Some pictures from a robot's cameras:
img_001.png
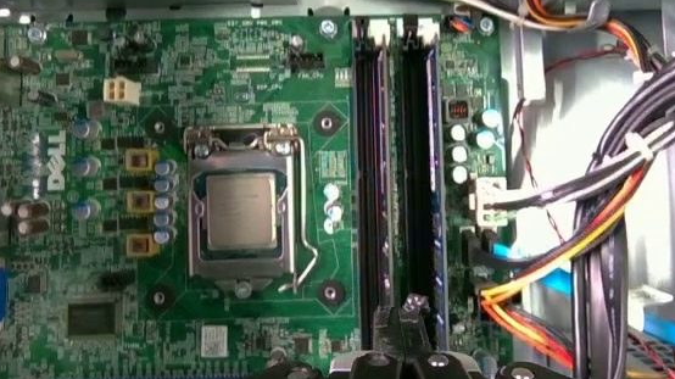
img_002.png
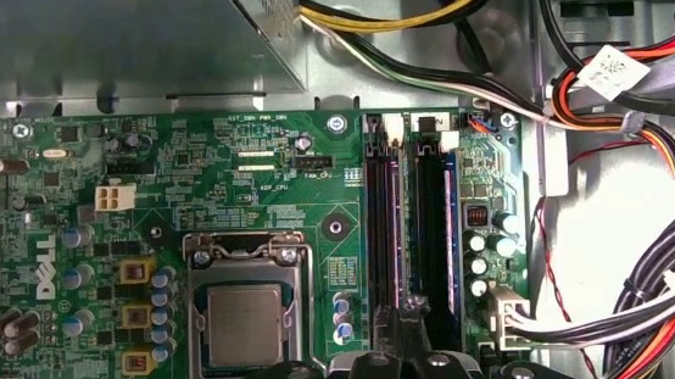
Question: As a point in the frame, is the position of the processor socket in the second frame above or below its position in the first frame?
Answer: below

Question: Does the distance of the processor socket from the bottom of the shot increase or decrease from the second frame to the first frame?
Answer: increase

